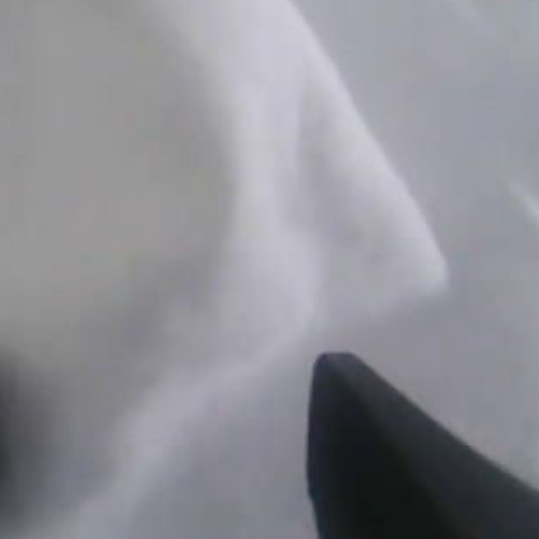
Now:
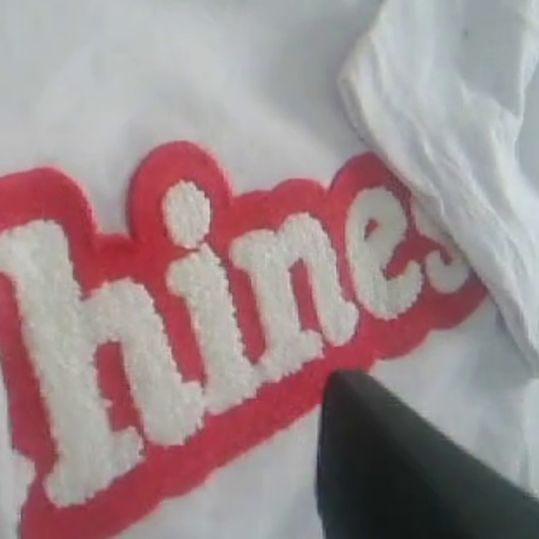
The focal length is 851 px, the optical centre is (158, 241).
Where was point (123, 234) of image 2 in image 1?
out of view
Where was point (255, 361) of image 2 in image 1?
out of view
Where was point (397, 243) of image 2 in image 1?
out of view
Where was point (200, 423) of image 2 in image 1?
out of view
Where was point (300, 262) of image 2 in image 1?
out of view
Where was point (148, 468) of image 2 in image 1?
out of view
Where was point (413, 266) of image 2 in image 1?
out of view
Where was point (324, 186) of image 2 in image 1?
out of view
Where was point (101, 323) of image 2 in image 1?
out of view
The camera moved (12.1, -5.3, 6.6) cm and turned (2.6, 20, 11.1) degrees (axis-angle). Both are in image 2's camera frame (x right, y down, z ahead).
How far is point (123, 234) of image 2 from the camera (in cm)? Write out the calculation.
In image 1: out of view, so can't triangulate
Depth by eye ≈ 21.1 cm
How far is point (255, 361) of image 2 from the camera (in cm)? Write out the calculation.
In image 1: out of view, so can't triangulate
Depth by eye ≈ 23.6 cm
